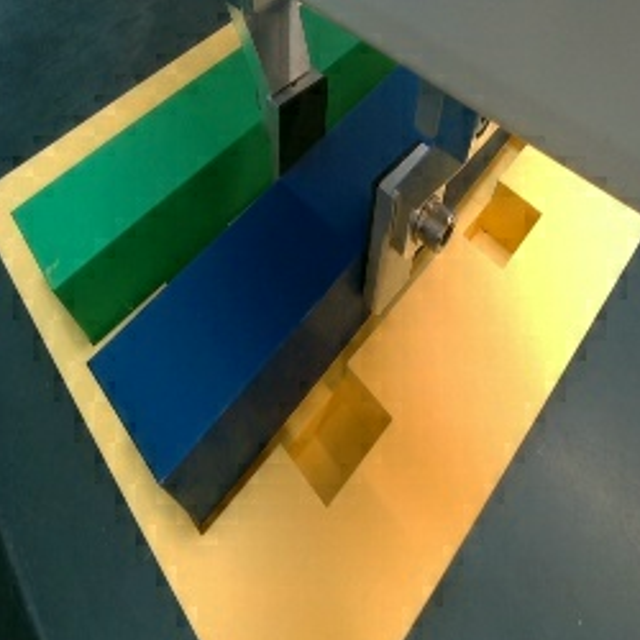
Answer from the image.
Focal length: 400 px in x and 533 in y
Distance of the spot at (14, 67) from camera < 20 inches? True or false?
=> true
How far away from the viewer does the spot at (144, 90) sit? [inches] Just the number.
=> 8.5
How far is the spot at (14, 67) from the spot at (582, 625)? [inches] Just the number.
=> 15.1
Figure out the depth difference between the spot at (26, 119) and the closer spot at (198, 300)
[inches] Just the number.
=> 5.7
Okay, how far behind the spot at (259, 615) does the spot at (582, 625) sit? [inches] Just the number.
=> 1.7
